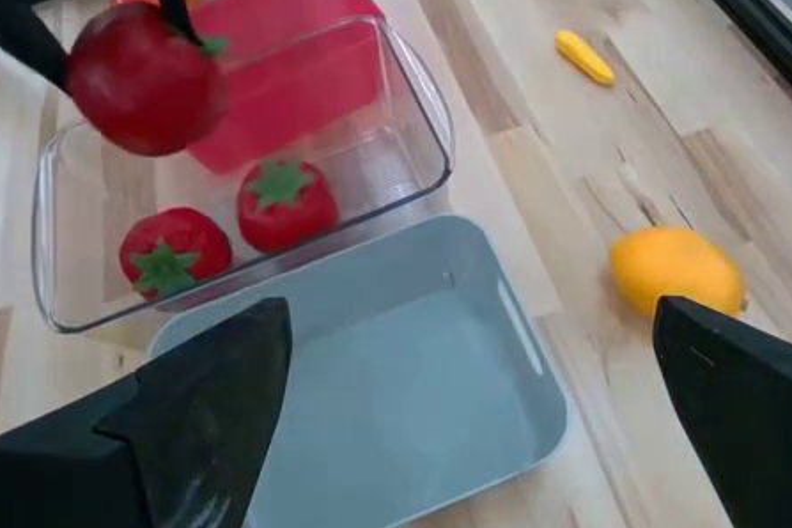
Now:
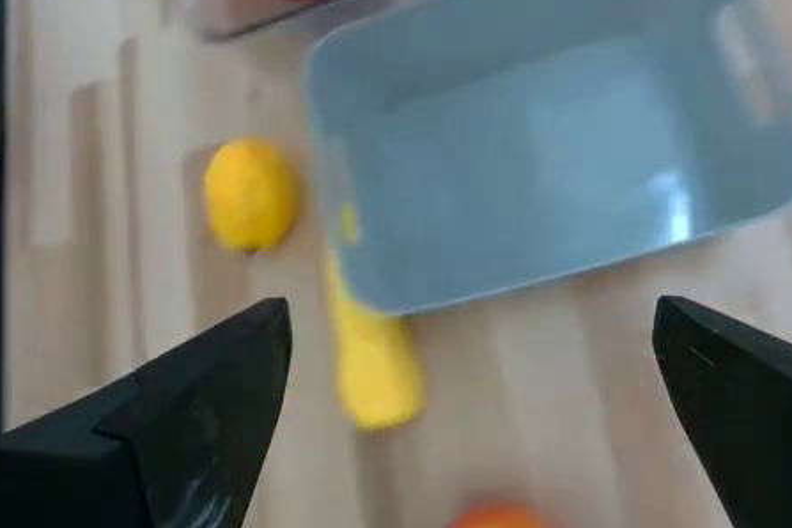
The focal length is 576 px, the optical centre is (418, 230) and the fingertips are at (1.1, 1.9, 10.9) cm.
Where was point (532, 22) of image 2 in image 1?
[360, 292]
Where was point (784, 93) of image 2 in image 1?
[543, 351]
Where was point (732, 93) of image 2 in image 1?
[519, 345]
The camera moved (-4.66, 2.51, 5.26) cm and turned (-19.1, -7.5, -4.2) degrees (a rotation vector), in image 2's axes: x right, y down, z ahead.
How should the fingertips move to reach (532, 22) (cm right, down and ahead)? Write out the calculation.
Match in image 1: (360, 292)
Lens distortion: small
Without the rotation = (360, 292) rotated by (19.1, 7.5, 4.2) degrees = (439, 96)
Shift in x = 439 - 532 = -93 px
Pixels from centre = 439 - 418 = 21 px
Depth = (focal length · move right - pixels from centre · move ahead) / shift = (576 · (-4.66) - 21 · 5.26) / (-93) = (-2684.16 - 110.46) / (-93) = -2794.62 / (-93) = 30.0 cm
Right of the camera = (x - centre x) · depth / focal length = (532 - 418) · 30.0 / 576 = 5.9 cm
Down from the camera = (y - centre y) · depth / focal length = (22 - 230) · 30.0 / 576 = -10.8 cm
From the fingertips = (right, down, depth) - fingertips = (5.9, -10.8, 30.0) - (1.1, 1.9, 10.9) = (4.8, -12.7, 19.1) cm
Between the fingers? no
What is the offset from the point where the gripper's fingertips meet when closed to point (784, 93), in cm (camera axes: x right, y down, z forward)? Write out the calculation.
Match in image 1: (543, 351)
Lens distortion: small
Without the rotation = (543, 351) rotated by (19.1, 7.5, 4.2) degrees = (620, 169)
Shift in x = 620 - 784 = -164 px
Pixels from centre = 620 - 418 = 202 px
Depth = (focal length · move right - pixels from centre · move ahead) / shift = (576 · (-4.66) - 202 · 5.26) / (-164) = (-2684.16 - 1062.52) / (-164) = -3746.68 / (-164) = 22.8 cm
Right of the camera = (x - centre x) · depth / focal length = (784 - 418) · 22.8 / 576 = 14.5 cm
Down from the camera = (y - centre y) · depth / focal length = (93 - 230) · 22.8 / 576 = -5.4 cm
From the fingertips = (right, down, depth) - fingertips = (14.5, -5.4, 22.8) - (1.1, 1.9, 10.9) = (13.4, -7.3, 11.9) cm
Between the fingers? no
